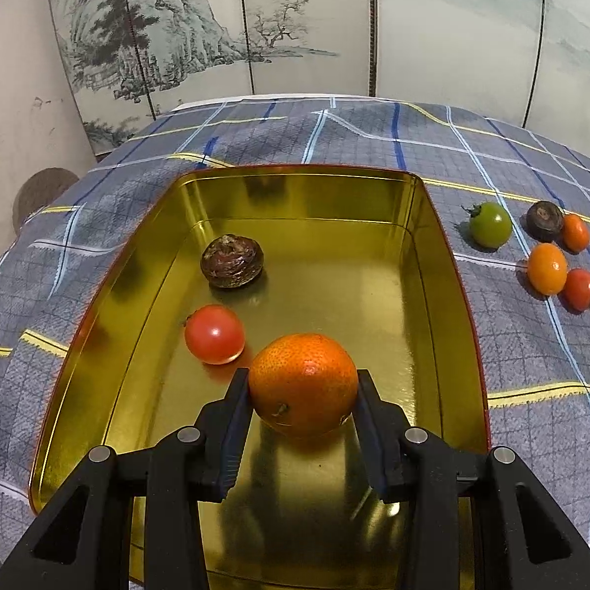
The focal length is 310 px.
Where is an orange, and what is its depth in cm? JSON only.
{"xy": [303, 383], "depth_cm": 9.6}
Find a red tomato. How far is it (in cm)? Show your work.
Location: (214, 334)
Edges: (214, 304), (214, 366)
Apparent size = 366 - 304 = 62 px
Physical size ~ 3.1 cm
Distance = focal length * physical size / apparent size = 310 * 3.1 / 62 = 15.5 cm
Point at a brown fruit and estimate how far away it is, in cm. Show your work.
Location: (231, 262)
Edges: (204, 275), (260, 247)
Apparent size = sqrt((260 - 204)**2 + (275 - 247)**2) = 63 px
Physical size ~ 3.9 cm
Distance = focal length * physical size / apparent size = 310 * 3.9 / 63 = 19.2 cm
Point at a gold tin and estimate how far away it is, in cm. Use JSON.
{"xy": [453, 281], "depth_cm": 13.1}
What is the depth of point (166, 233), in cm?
19.6
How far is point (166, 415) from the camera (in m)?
0.143
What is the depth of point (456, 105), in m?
0.682
